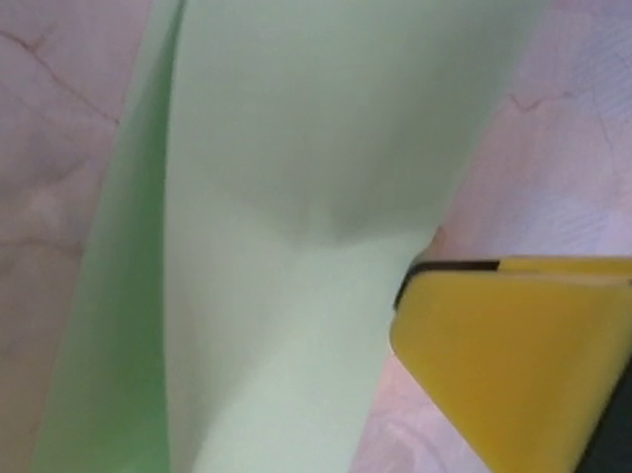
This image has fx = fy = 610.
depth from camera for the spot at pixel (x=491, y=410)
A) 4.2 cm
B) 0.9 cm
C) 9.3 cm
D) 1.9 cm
C
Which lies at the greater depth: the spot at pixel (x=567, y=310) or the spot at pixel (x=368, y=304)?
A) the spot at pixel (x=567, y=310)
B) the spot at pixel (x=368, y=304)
B
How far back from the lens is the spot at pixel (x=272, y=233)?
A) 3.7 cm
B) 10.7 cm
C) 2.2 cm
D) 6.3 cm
B
